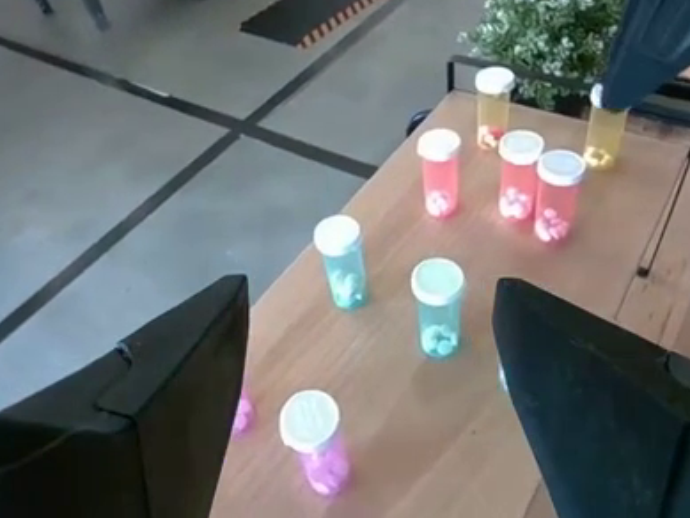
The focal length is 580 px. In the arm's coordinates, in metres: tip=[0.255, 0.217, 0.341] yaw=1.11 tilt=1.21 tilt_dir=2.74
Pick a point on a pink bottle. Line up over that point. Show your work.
Pink bottle: at (309, 414)
Spot straight below the gripper: below the image
Error right in the image ≈ -0.043 m
Error up in the image ≈ 0.060 m
Image right, in the arm's axes = (cos(yaw), sin(yaw)) = (cos(1.11), sin(1.11)) = (0.445, 0.896)
Image up, in the arm's axes = (-sin(yaw), cos(yaw)) = (-0.896, 0.445)
Move = error right × image right + error up × image up = -0.043 × (0.445, 0.896) + 0.060 × (-0.896, 0.445) = (-0.073, -0.012) m
Target = tip + move = (0.255, 0.217) + (-0.073, -0.012) = (0.182, 0.205) m
Distance to move = √((-0.073)² + (-0.012)²) = 0.074 m
Lined up already (within 0.02 m)? 0.074 ≥ 0.02, so no
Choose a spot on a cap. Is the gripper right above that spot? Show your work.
Cap: at (561, 167)
Spot straight below the gripper: below the image
Error right in the image ≈ 0.109 m
Error up in the image ≈ 0.210 m
Image right, in the arm's axes = (cos(yaw), sin(yaw)) = (cos(1.11), sin(1.11)) = (0.445, 0.896)
Image up, in the arm's axes = (-sin(yaw), cos(yaw)) = (-0.896, 0.445)
Move = error right × image right + error up × image up = 0.109 × (0.445, 0.896) + 0.210 × (-0.896, 0.445) = (-0.140, 0.191) m
Target = tip + move = (0.255, 0.217) + (-0.140, 0.191) = (0.115, 0.408) m
Distance to move = √((-0.140)² + 0.191²) = 0.237 m
Lined up (within 0.02 m)? 0.237 ≥ 0.02, so no
